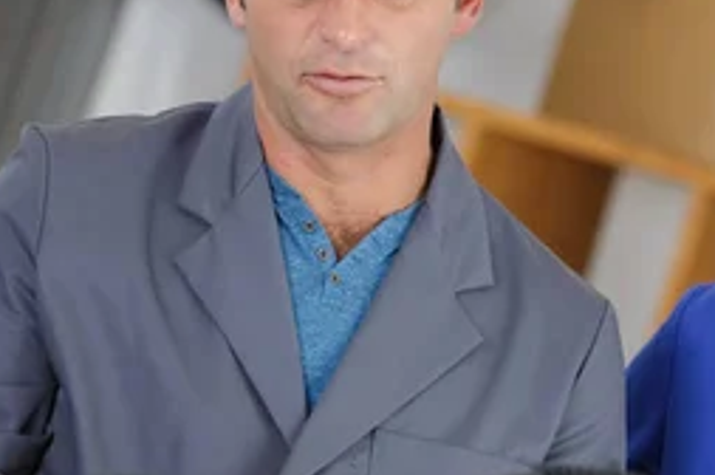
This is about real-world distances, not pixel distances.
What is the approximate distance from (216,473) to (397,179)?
28cm

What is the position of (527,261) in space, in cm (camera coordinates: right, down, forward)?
(14, 2, 190)

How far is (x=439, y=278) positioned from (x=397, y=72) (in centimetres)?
18

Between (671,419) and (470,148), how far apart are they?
151 cm

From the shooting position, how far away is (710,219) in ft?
11.2

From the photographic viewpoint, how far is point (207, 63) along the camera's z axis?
398cm

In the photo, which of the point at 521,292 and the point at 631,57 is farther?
the point at 631,57

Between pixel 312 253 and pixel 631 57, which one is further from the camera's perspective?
pixel 631 57

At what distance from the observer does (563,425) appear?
6.02 ft

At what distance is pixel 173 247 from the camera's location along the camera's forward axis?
6.02ft

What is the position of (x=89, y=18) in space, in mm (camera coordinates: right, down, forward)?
(-459, -375, 3886)

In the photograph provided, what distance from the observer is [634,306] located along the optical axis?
12.7ft

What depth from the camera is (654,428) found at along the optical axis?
2.06m

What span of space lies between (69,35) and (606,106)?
930mm

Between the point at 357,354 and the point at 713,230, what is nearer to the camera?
the point at 357,354

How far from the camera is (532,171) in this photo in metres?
3.63

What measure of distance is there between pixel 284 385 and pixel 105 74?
7.25ft

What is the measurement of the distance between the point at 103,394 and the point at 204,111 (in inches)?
11.6

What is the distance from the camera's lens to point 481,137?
3518 mm

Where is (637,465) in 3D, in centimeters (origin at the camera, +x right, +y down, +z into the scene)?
(25, 20, 206)

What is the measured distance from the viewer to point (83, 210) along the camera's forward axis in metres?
1.82
